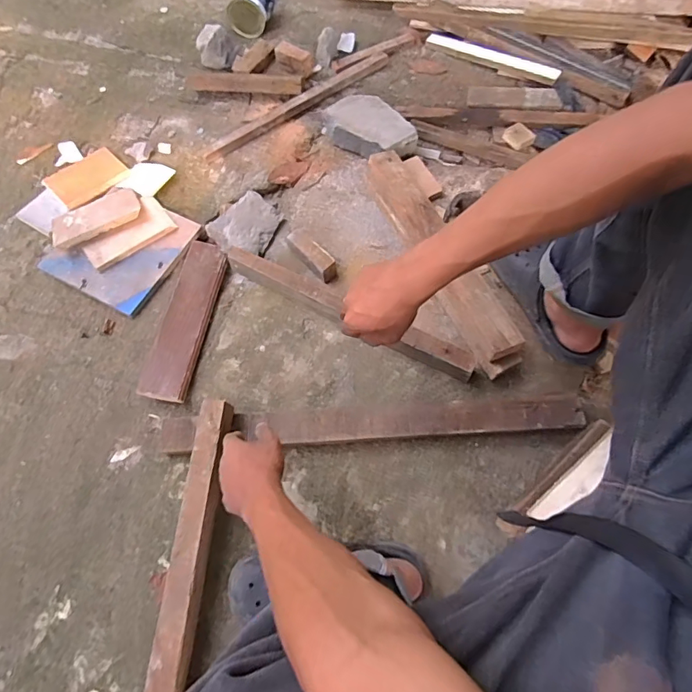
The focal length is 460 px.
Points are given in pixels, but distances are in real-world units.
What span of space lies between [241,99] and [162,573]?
106.9 cm

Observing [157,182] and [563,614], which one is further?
[157,182]

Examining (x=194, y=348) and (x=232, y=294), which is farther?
(x=232, y=294)

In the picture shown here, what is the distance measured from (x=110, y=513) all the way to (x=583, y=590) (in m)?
0.709

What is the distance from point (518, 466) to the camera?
2.597 feet

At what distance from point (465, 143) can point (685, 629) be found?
0.965 m

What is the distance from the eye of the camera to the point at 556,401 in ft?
2.670

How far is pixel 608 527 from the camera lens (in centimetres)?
39.5

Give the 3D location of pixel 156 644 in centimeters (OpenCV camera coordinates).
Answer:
(-25.4, 39.1, 64.5)

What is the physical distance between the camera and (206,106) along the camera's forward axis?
1.136 metres

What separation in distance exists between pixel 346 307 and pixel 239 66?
98.6 cm

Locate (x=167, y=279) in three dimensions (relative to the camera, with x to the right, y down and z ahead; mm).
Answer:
(-375, -142, 931)

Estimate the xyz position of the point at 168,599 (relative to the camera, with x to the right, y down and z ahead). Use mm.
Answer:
(-247, 346, 665)

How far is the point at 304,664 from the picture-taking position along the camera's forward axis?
0.970 ft

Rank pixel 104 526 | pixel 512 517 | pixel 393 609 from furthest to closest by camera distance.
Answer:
1. pixel 104 526
2. pixel 512 517
3. pixel 393 609

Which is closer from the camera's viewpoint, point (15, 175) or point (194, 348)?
point (194, 348)

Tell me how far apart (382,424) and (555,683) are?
0.489 metres

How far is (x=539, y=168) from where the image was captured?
0.374 m

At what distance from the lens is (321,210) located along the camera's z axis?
1.000 m

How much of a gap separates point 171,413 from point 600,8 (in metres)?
1.478

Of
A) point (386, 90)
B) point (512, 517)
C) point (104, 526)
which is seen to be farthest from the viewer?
point (386, 90)

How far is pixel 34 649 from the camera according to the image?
0.711m

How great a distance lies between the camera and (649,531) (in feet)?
1.284
